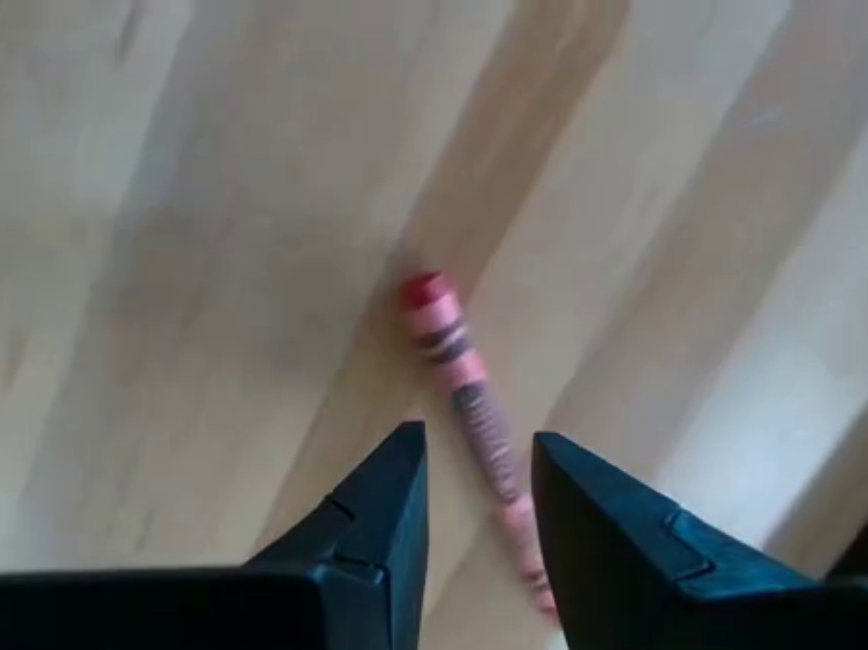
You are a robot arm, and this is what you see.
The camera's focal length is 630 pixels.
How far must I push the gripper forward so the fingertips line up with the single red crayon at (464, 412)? 1.8 cm
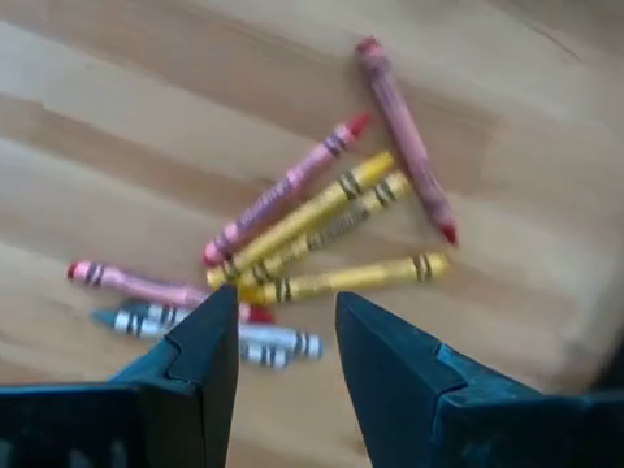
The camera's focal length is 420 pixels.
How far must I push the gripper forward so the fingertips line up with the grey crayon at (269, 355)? 6.7 cm
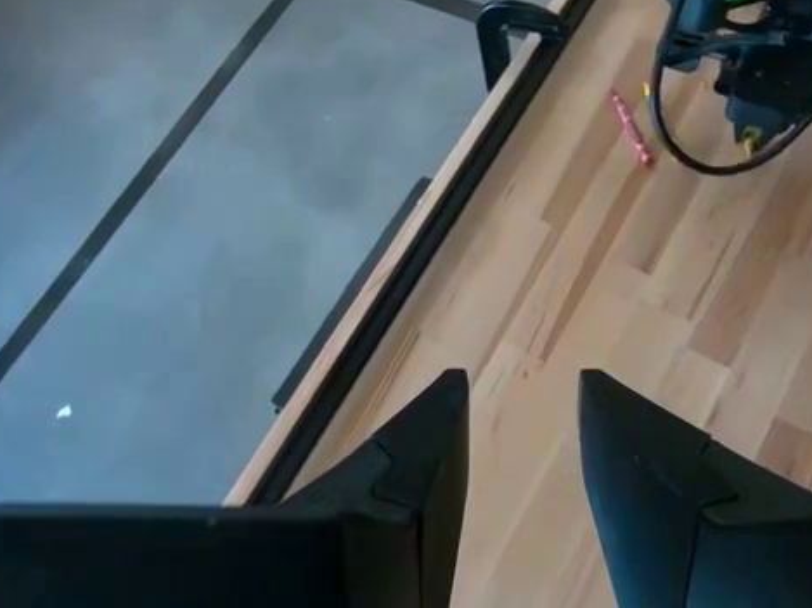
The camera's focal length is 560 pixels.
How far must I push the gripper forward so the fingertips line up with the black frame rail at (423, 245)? 41.6 cm
